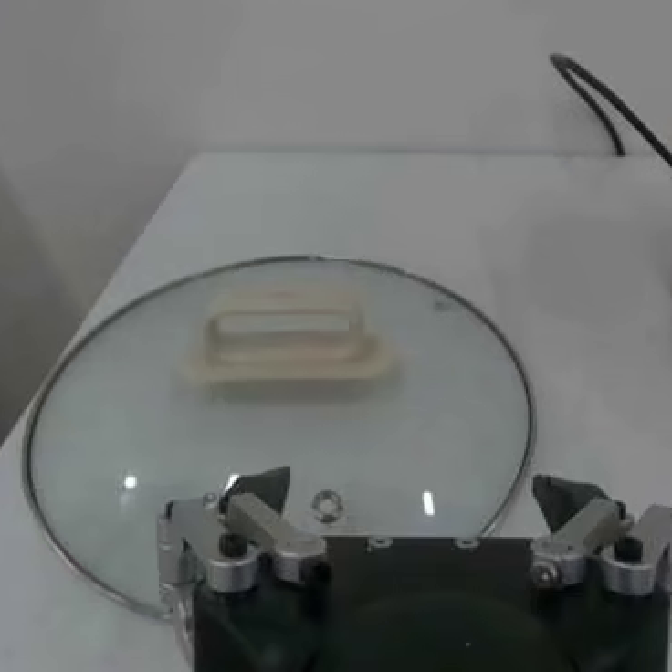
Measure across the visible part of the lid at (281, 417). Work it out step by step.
True span ~ 28.1 cm
Opposite edges: (25, 480), (518, 360)
Span in pixels = sqrt((518 - 25)**2 + (480 - 360)**2) = 507 px
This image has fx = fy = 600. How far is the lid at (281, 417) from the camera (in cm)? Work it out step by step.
Distance from the camera = focal length * true span / span in pixels = 600 * 28.1 / 507 = 33.3 cm
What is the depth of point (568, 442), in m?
0.332
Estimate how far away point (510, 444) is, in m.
0.323
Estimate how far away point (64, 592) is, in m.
0.257
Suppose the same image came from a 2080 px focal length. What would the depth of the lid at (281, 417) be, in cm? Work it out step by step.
Distance from the camera = focal length * true span / span in pixels = 2080 * 28.1 / 507 = 115.3 cm
